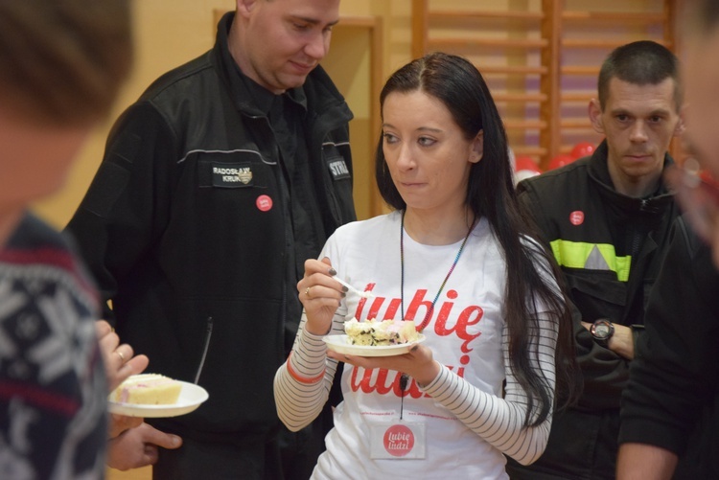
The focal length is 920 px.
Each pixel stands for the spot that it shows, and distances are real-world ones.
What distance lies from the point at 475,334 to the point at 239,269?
0.86m

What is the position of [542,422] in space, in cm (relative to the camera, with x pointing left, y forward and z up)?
(-45, 229, -45)

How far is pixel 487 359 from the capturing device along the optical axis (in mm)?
2303

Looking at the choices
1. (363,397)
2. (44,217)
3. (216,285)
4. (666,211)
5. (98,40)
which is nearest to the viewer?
(98,40)

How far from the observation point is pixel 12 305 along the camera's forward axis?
656mm

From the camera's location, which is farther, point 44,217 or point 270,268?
point 270,268

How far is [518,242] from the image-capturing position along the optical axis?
2.42 m

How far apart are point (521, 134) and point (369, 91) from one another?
4.08ft

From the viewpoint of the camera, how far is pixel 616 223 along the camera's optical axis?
11.0 feet

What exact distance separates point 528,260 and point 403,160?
0.42 m

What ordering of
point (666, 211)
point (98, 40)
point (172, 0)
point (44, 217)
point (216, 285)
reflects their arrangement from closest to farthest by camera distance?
point (98, 40)
point (44, 217)
point (216, 285)
point (666, 211)
point (172, 0)

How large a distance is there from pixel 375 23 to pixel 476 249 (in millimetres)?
4295

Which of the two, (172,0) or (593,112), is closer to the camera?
(593,112)

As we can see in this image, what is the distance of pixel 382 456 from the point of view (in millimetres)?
2166

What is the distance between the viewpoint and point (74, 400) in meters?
0.67

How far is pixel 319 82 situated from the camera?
127 inches

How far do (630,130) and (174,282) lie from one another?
5.91 feet

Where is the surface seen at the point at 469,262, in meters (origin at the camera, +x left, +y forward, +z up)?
(-0.28, 2.38, -0.06)

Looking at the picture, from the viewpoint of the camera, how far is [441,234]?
2465mm

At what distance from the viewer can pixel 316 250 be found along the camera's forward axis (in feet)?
9.81

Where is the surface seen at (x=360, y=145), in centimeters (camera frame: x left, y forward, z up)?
(-1, 650, 67)

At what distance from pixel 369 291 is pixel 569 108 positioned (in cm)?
507

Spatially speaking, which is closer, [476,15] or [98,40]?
[98,40]
